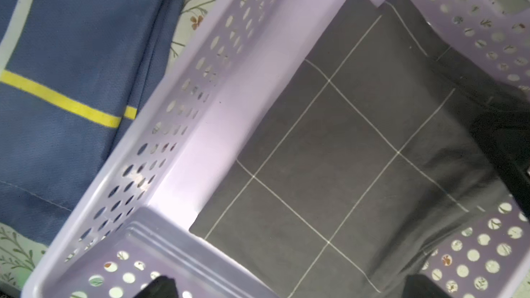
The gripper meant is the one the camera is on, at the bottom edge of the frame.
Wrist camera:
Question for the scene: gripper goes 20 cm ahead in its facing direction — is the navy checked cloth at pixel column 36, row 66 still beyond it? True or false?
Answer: False.
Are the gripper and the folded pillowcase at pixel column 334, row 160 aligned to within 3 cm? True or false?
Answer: False.
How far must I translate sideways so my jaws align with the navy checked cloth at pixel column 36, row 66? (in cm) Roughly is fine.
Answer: Left by 19 cm.
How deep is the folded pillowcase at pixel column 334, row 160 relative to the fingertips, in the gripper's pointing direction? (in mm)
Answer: Approximately 131 mm.
